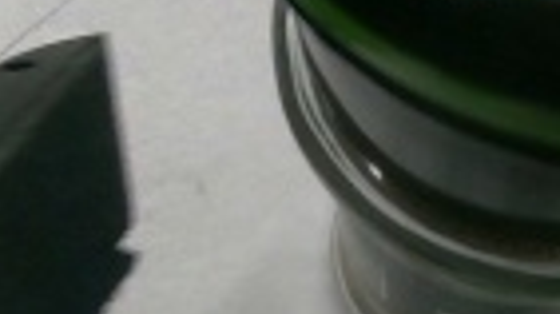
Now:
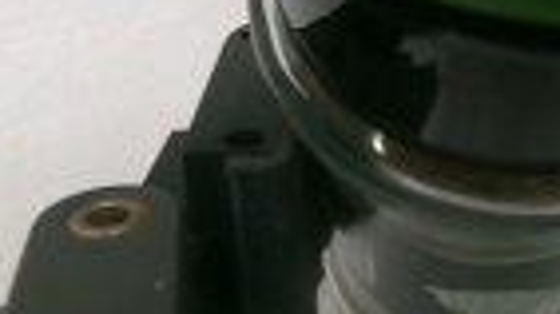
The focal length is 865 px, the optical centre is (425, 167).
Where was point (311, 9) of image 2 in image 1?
on the gripper
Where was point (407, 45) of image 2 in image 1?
on the gripper
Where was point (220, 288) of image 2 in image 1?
on the gripper
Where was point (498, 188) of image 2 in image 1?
on the gripper
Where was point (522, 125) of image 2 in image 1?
on the gripper
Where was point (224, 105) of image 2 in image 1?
on the gripper
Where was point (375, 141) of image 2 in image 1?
on the gripper
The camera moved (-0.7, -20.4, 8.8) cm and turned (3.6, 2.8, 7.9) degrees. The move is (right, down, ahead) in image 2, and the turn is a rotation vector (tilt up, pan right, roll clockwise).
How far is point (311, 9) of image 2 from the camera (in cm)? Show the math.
Same point in image 1: it moves with the camera, so can't triangulate
Depth by eye ~ 5.4 cm
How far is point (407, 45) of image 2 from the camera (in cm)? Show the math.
Same point in image 1: it moves with the camera, so can't triangulate
Depth by eye ~ 5.0 cm
